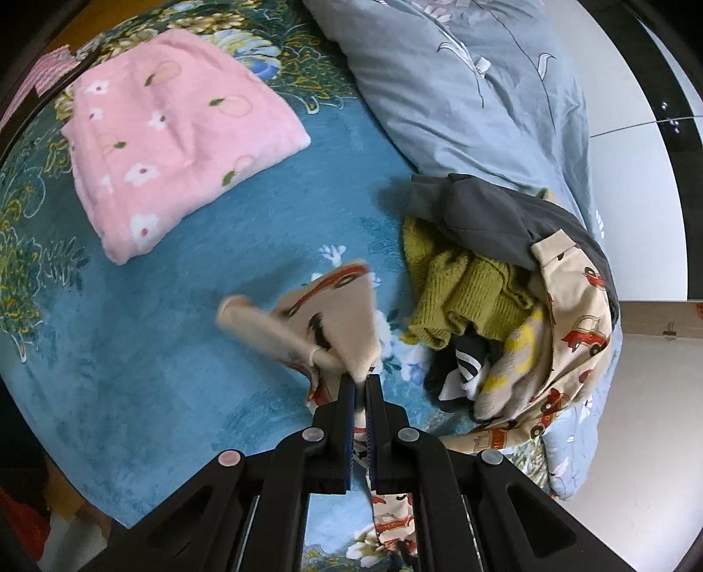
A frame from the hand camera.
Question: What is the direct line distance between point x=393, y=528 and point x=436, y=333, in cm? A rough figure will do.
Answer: 36cm

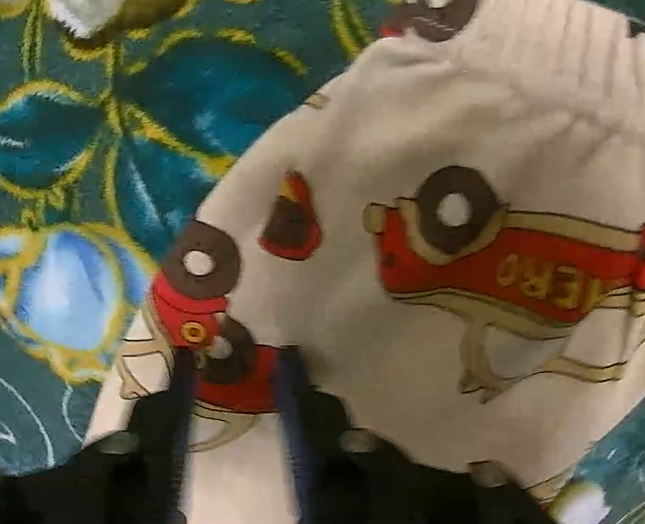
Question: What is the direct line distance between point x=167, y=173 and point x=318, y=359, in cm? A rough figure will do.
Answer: 7cm

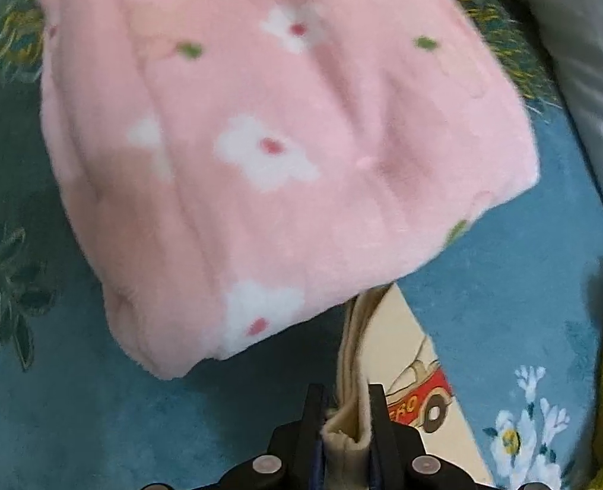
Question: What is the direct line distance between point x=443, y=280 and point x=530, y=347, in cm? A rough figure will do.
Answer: 11cm

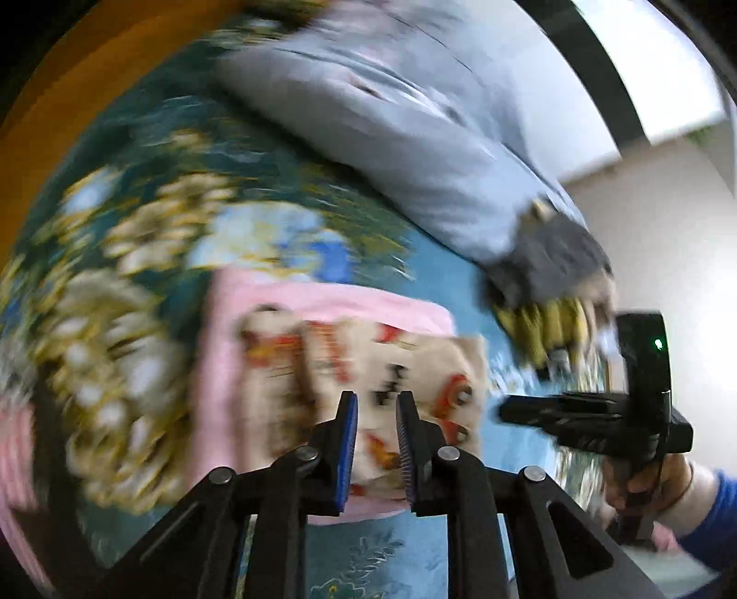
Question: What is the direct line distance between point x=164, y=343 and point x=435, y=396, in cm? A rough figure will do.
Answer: 24cm

